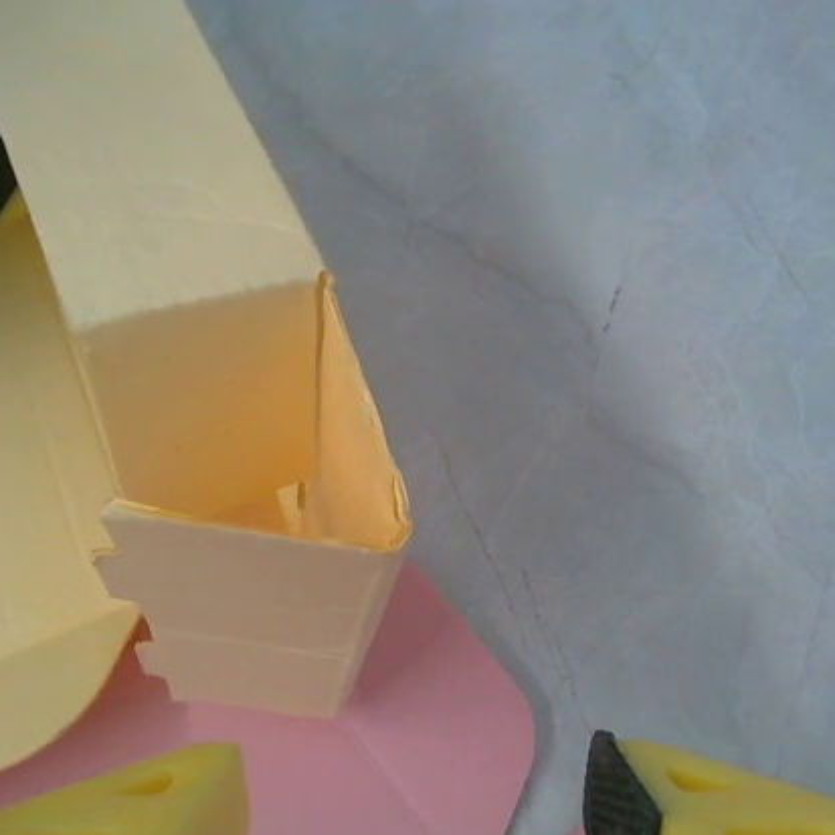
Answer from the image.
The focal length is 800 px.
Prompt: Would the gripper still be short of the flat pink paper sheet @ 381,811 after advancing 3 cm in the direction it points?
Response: Yep

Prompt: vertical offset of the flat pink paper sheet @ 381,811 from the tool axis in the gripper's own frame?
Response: Shift 8.2 cm down to line up.

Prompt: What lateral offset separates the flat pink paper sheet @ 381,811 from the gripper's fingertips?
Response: My estimate is 0.9 cm left.

